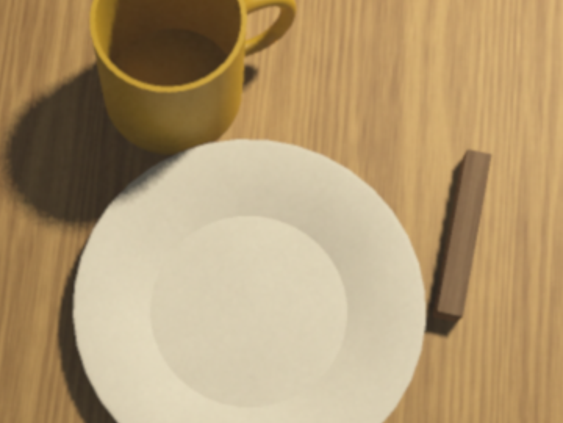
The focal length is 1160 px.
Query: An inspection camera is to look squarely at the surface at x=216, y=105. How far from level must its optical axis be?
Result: 0 deg
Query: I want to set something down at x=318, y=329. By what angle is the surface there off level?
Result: 0 deg
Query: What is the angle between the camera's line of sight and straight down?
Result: 19 deg
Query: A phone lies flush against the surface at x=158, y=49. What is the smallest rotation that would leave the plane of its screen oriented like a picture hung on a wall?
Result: 90 deg
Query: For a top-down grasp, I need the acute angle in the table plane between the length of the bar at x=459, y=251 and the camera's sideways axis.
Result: 78 deg
